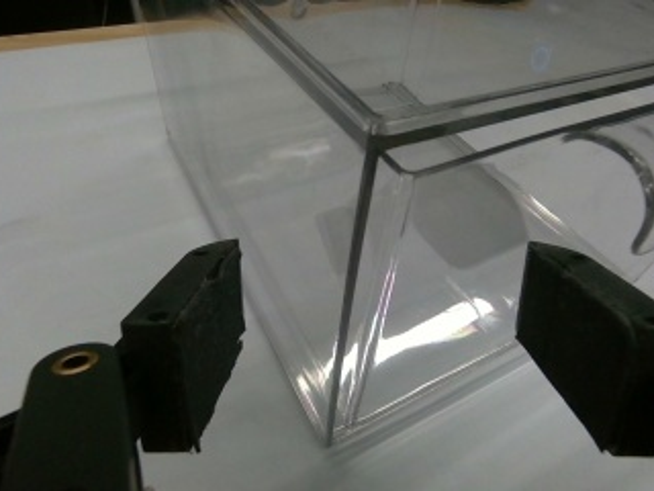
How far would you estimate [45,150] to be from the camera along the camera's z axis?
0.231 metres

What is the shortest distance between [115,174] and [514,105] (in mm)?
203

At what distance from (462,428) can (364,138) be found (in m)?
0.121

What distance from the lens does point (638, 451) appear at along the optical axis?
0.070 meters

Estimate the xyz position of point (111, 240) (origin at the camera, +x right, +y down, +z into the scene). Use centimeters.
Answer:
(-9.2, -0.2, 19.2)

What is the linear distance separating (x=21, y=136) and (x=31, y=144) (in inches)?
0.44

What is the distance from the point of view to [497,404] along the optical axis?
6.00 inches

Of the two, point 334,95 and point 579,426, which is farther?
point 579,426

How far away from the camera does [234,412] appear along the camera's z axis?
145mm

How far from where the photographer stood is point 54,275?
0.585ft

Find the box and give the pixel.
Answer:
(313, 154)

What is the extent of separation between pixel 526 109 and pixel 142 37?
333 mm

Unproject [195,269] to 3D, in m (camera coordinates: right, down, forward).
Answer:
(-0.025, 0.005, 0.086)

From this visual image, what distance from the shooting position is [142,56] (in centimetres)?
30.8

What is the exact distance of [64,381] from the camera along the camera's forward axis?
61mm

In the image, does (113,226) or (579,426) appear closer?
(579,426)

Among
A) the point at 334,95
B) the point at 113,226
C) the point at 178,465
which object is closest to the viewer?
the point at 334,95

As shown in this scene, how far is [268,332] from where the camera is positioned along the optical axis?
16.4 cm
